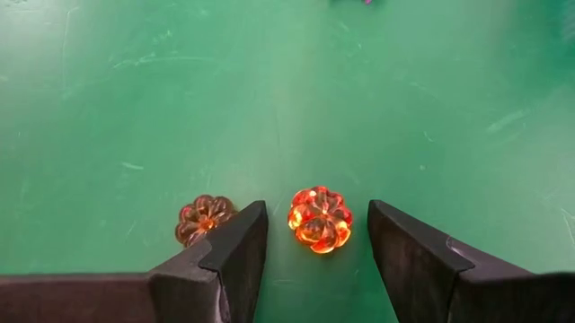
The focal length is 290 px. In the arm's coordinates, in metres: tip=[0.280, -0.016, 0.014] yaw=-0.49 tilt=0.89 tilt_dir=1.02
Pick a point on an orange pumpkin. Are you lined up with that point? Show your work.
Orange pumpkin: pixel (319, 220)
Spot straight below the gripper: (317, 214)
Offset right in the image: about -0.001 m
Offset up in the image: about -0.005 m
Image right, in the arm's axes = (cos(yaw), sin(yaw)) = (cos(-0.49), sin(-0.49)) = (0.882, -0.471)
Image up, in the arm's axes = (-sin(yaw), cos(yaw)) = (0.471, 0.882)
Move = offset right * image right + offset up * image up = -0.001 * (0.882, -0.471) + (-0.005) * (0.471, 0.882) = (-0.003, -0.004) m
New position = tip + move = (0.280, -0.016) + (-0.003, -0.004) = (0.277, -0.020) m
Length of the move = sqrt((-0.003)^2 + (-0.004)^2) = 0.005 m
Lined up (within 0.02 m)? 0.005 < 0.02, so yes
